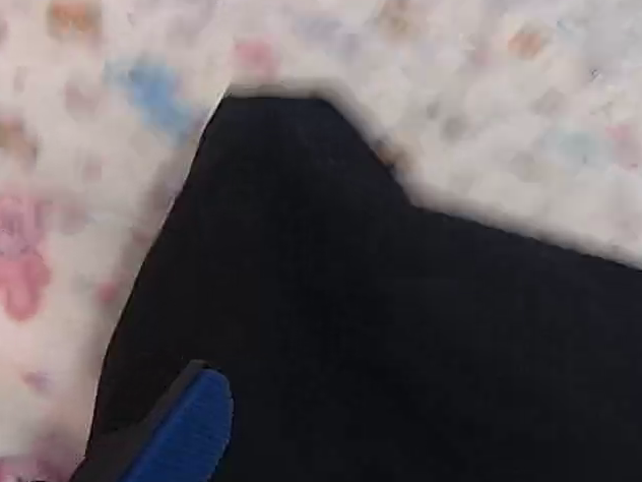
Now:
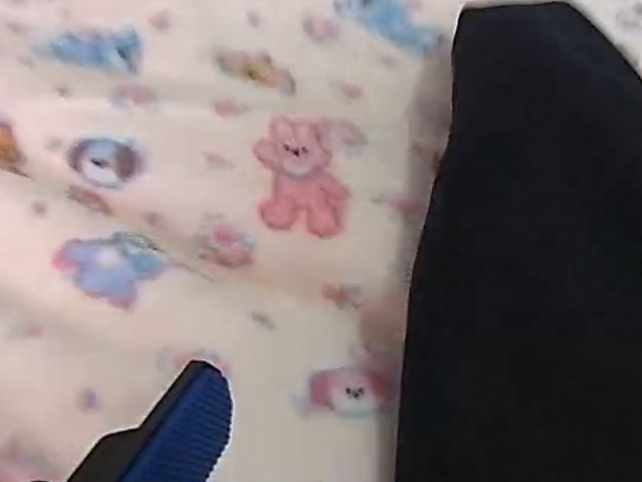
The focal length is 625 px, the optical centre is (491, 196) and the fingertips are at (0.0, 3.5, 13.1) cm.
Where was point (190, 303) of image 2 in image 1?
out of view
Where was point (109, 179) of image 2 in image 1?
out of view
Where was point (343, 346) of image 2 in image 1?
[22, 433]
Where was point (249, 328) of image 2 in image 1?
out of view
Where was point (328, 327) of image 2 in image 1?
[10, 412]
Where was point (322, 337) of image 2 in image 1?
[3, 421]
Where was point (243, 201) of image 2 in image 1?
out of view
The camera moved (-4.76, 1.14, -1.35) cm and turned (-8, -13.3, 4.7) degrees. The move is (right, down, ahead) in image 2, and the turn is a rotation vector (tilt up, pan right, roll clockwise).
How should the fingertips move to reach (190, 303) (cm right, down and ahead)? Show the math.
Match in image 1: out of view, so can't triangulate
Depth by eye ≈ 16.1 cm
Right of the camera ≈ -8.6 cm
Down from the camera ≈ 3.0 cm
From the fingertips = (right, down, depth) − fingertips = (-8.6, 3.0, 16.1) − (0.0, 3.5, 13.1) = (-8.6, -0.5, 3.0) cm
Would the fingertips close on that exact spot? no
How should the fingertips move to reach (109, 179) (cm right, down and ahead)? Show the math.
Match in image 1: out of view, so can't triangulate
Depth by eye ≈ 17.4 cm
Right of the camera ≈ -12.3 cm
Down from the camera ≈ -0.5 cm
From the fingertips = (right, down, depth) − fingertips = (-12.3, -0.5, 17.4) − (0.0, 3.5, 13.1) = (-12.3, -4.0, 4.3) cm
Would the fingertips close on that exact spot? no
